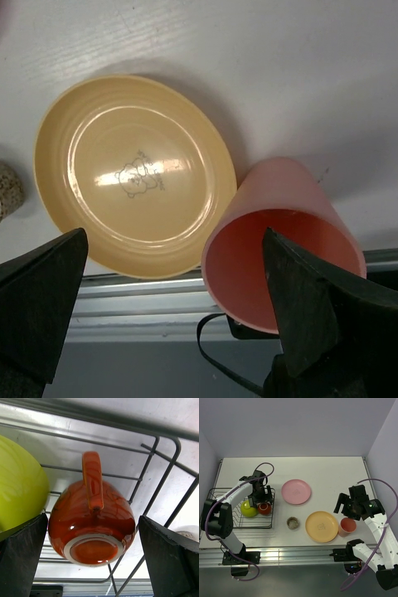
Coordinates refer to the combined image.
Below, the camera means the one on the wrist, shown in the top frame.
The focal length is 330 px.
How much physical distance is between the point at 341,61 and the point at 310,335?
0.223 metres

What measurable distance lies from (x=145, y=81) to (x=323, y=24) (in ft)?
0.460

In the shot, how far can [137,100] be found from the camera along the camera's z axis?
28.2 centimetres

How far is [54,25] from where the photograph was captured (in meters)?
0.279

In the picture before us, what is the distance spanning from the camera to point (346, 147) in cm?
27.3

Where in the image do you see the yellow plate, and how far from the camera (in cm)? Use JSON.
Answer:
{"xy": [134, 174], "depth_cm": 31.9}

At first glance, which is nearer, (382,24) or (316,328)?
(316,328)

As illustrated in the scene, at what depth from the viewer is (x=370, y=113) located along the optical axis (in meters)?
0.259

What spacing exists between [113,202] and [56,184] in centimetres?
6.4

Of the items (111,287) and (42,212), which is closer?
(42,212)

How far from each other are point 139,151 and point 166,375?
305mm

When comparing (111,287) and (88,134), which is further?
(111,287)

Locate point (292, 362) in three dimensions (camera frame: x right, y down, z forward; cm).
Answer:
(3.1, 5.4, 10.8)

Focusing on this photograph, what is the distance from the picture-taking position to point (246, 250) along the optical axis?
24.3cm

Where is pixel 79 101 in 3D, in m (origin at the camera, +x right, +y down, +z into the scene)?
(-0.109, -0.089, 0.292)

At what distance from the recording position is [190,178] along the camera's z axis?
307mm

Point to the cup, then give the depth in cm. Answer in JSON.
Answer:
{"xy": [241, 270], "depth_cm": 22.4}

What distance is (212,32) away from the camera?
0.844 ft

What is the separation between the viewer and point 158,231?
33.9 cm
